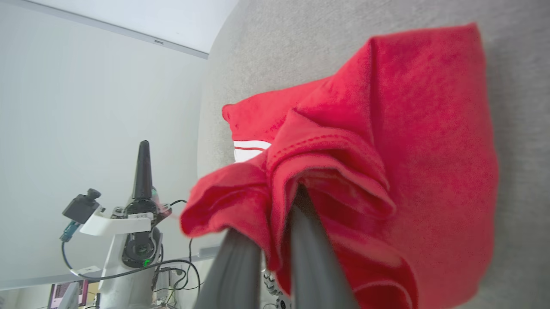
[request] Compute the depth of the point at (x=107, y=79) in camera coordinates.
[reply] 0.748 metres.
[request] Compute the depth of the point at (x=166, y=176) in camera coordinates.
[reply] 0.827 metres.
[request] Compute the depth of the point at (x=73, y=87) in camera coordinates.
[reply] 0.693 metres.
